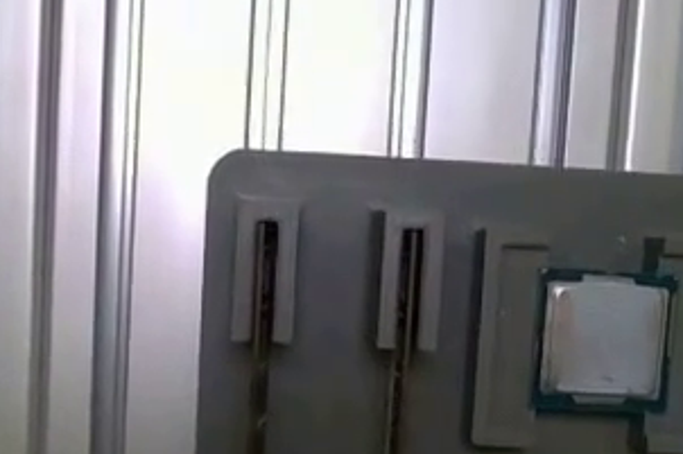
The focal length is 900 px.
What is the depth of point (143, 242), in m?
0.244
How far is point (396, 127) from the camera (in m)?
0.242
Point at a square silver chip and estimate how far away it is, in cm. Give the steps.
Location: (604, 330)
Opposite edges: (600, 400), (608, 276)
Apparent span = √((608 - 600)² + (400 - 276)²) = 124 px
True span ≈ 3.2 cm
Distance from the camera = focal length · true span / apparent span = 900 · 3.2 / 124 = 23.2 cm
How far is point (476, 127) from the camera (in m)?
0.243
